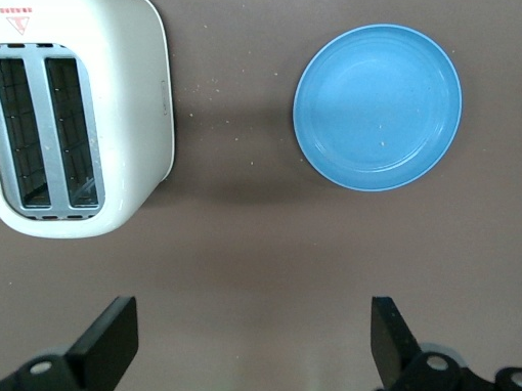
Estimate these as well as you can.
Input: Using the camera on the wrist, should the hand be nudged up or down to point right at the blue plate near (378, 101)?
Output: Up.
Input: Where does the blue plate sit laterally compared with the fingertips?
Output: Right by 12.8cm.
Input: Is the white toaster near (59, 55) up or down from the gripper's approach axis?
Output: Up.
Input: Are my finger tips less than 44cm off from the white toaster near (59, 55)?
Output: Yep.
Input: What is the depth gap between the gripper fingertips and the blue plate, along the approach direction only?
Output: About 32.6cm.
